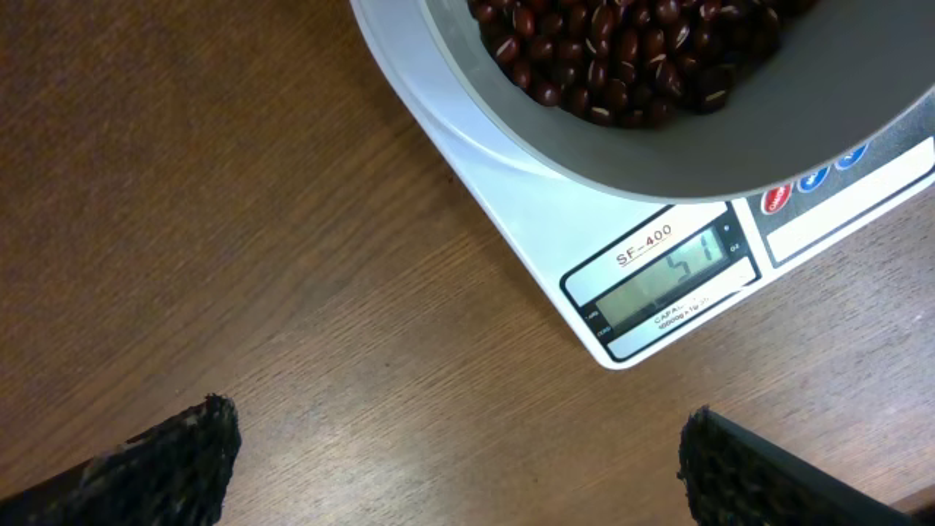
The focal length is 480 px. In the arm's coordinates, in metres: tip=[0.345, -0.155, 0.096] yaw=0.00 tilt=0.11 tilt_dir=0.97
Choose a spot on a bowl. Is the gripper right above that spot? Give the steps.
Bowl: pixel (849, 73)
Going straight down, the gripper lands at: (451, 253)
Offset right in the image ≈ 0.088 m
Offset up in the image ≈ 0.068 m
Image right, in the arm's axes = (cos(yaw), sin(yaw)) = (cos(0.00), sin(0.00)) = (1.000, 0.000)
Image up, in the arm's axes = (-sin(yaw), cos(yaw)) = (0.000, 1.000)
Move = offset right * image right + offset up * image up = 0.088 * (1.000, 0.000) + 0.068 * (0.000, 1.000) = (0.088, 0.068) m
Target = tip + move = (0.345, -0.155) + (0.088, 0.068) = (0.433, -0.087) m
Length of the move = sqrt(0.088^2 + 0.068^2) = 0.111 m
Lined up (within 0.02 m)? 0.111 >= 0.02, so no
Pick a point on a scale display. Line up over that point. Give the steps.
Scale display: pixel (699, 254)
Going straight down, the gripper lands at: (451, 253)
Offset right in the image ≈ 0.094 m
Offset up in the image ≈ 0.004 m
Image right, in the arm's axes = (cos(yaw), sin(yaw)) = (cos(0.00), sin(0.00)) = (1.000, 0.000)
Image up, in the arm's axes = (-sin(yaw), cos(yaw)) = (0.000, 1.000)
Move = offset right * image right + offset up * image up = 0.094 * (1.000, 0.000) + 0.004 * (0.000, 1.000) = (0.094, 0.004) m
Target = tip + move = (0.345, -0.155) + (0.094, 0.004) = (0.439, -0.151) m
Length of the move = sqrt(0.094^2 + 0.004^2) = 0.094 m
Lined up before the move (within 0.02 m)? 0.094 >= 0.02, so no
